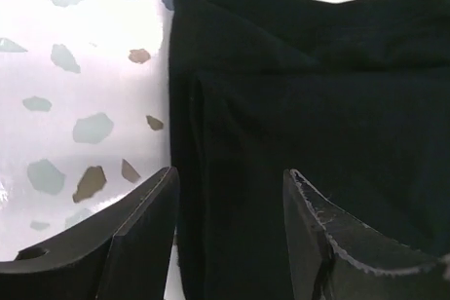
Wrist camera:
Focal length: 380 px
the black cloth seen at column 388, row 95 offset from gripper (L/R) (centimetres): right: 9.8
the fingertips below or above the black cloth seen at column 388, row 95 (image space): below
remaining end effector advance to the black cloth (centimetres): 9.2
